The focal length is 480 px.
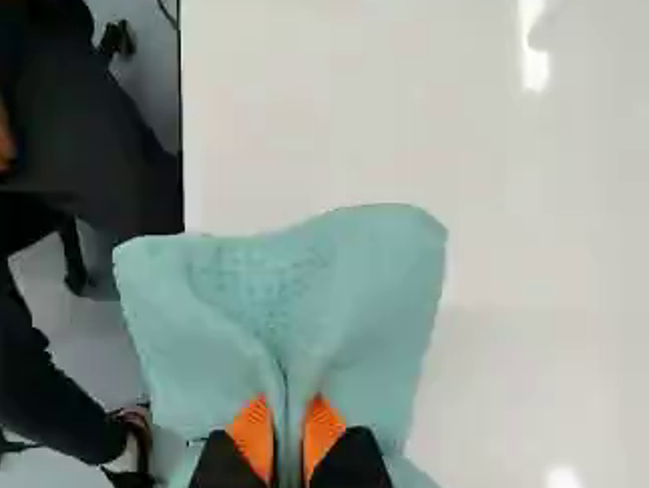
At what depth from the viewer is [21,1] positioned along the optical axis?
1.932 feet

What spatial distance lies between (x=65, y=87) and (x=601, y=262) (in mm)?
584

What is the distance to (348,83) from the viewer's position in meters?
0.403

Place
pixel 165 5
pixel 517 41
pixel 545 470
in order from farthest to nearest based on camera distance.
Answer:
pixel 165 5, pixel 517 41, pixel 545 470

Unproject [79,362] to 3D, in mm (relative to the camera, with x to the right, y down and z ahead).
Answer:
(-602, 289, 1103)

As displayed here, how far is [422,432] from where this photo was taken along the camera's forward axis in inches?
13.27

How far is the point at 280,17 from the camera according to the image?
41.7 centimetres

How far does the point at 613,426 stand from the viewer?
341mm

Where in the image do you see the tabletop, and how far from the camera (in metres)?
(587, 272), 0.369 metres

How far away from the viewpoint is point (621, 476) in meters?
0.332

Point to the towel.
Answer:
[308,294]

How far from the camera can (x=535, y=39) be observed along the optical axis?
16.30 inches

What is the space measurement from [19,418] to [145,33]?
1006mm

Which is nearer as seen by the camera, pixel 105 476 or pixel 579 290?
pixel 579 290

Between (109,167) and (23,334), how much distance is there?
0.923ft

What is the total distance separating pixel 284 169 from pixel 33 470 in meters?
1.121

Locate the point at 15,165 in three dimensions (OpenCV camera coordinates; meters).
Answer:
(-0.378, -0.095, 0.581)

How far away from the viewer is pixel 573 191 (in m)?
0.384

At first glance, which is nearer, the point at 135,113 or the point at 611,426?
the point at 611,426
